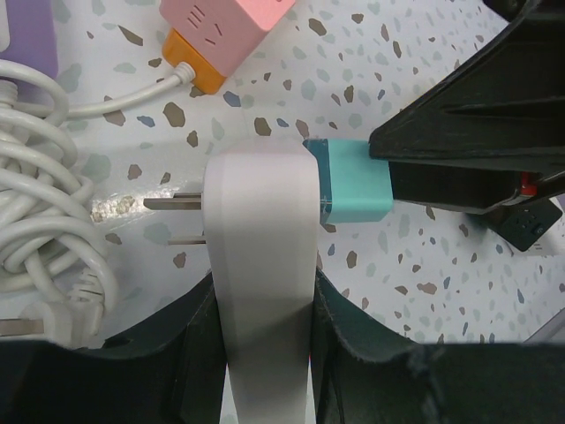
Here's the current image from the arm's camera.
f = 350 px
Which is the more faraway one, the point at 93,133 or the point at 371,115? Answer in JSON. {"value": "point at 371,115"}
What is the distance between the camera and the point at 503,150 (m)? Answer in JSON. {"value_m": 0.138}
the camera and the point at 197,78 less than 0.1 meters apart? Answer in JSON. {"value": false}
